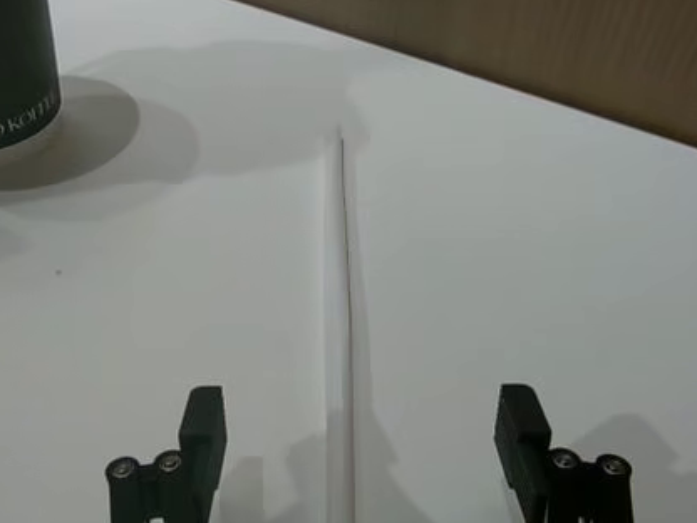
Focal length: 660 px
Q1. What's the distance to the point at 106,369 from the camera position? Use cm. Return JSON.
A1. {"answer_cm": 21.3}

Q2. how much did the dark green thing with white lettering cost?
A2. i can't tell its price from a photo.

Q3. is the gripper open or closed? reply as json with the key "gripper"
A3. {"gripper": "open"}

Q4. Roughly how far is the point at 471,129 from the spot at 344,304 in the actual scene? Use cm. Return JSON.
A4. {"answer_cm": 13.0}

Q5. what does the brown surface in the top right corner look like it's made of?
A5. wood, or something wood-effect

